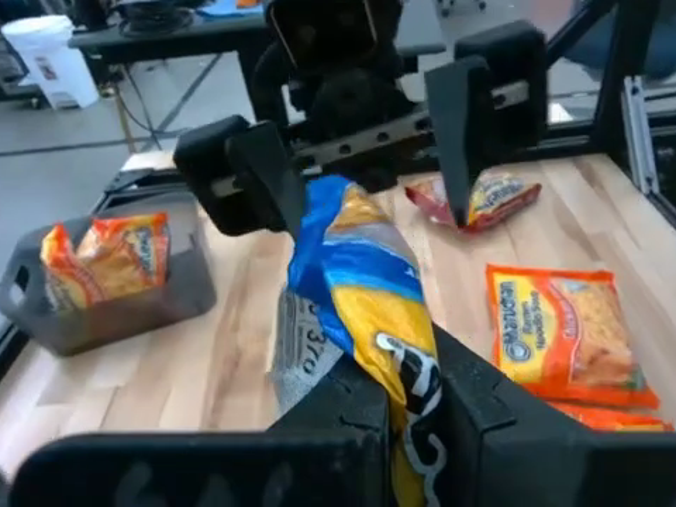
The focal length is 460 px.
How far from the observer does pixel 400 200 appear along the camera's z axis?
0.615 meters

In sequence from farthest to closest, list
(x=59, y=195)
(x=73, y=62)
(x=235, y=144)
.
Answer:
(x=73, y=62) → (x=59, y=195) → (x=235, y=144)

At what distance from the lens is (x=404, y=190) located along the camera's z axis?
1.913 feet

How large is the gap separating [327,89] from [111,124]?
143.33 inches

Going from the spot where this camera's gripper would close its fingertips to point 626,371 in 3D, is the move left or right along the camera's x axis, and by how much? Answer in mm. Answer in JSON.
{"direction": "right", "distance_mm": 208}

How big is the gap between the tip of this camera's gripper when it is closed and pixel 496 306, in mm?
337

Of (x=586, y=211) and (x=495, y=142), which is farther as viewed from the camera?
(x=586, y=211)

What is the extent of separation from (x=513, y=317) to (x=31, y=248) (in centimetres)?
48.9

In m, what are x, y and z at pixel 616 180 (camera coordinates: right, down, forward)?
(0.366, -0.095, 0.580)

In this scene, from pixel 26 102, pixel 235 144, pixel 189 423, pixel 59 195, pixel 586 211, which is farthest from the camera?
pixel 26 102

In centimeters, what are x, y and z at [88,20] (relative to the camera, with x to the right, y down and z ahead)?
(-54.2, -50.6, 101.4)

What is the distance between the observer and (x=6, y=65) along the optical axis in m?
3.974

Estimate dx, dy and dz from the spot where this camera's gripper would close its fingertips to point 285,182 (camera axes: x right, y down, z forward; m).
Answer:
(-0.039, -0.052, 0.100)

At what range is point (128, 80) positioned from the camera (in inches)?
158.10

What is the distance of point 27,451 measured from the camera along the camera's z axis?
40.3 cm

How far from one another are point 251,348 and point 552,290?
0.968 feet

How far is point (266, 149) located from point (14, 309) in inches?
14.41

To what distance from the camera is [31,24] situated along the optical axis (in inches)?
137.30

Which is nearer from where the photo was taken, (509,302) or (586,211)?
(509,302)

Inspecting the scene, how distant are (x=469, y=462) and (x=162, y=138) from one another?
3.325 m

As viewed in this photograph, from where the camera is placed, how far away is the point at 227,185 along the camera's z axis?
0.802ft

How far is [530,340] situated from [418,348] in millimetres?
337

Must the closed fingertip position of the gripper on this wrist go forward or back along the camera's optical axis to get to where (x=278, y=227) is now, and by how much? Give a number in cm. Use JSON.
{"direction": "forward", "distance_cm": 14.1}

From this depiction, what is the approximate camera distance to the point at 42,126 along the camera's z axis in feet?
11.662

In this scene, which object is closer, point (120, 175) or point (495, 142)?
point (495, 142)

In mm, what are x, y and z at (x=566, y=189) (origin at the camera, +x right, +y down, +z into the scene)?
(299, -84, 580)

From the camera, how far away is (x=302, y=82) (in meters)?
0.233
